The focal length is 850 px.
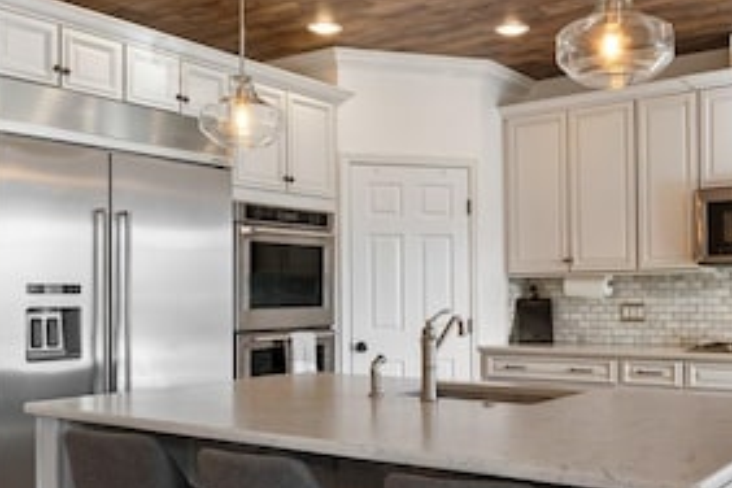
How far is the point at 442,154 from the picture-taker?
16.9 feet

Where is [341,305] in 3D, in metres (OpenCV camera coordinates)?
(-0.13, 0.36, 4.95)

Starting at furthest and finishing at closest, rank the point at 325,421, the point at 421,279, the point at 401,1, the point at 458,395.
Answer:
the point at 421,279
the point at 401,1
the point at 458,395
the point at 325,421

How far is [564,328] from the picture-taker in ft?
17.8

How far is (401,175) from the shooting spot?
5120 mm

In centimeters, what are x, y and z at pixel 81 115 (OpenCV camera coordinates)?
(-117, -53, 376)

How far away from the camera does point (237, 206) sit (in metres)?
4.44

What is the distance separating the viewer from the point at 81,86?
12.6 ft

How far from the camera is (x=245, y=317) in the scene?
4.36 metres

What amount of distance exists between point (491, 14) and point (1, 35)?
2.27m

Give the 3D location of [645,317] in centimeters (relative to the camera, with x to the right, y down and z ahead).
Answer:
(173, 46, 506)

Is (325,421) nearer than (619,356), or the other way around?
(325,421)

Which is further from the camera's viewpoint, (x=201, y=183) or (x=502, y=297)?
(x=502, y=297)

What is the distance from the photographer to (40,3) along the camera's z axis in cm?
370

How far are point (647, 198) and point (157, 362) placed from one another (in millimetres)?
2802

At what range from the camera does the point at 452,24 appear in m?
4.61

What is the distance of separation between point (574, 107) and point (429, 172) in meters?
0.96

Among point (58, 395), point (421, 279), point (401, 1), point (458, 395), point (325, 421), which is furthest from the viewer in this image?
point (421, 279)

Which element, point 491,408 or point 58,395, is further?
point 58,395

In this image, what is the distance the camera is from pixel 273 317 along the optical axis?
4529 mm

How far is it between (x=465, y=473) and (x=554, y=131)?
3657mm

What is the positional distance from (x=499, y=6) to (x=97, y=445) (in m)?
2.93

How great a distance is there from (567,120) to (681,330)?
1452 millimetres
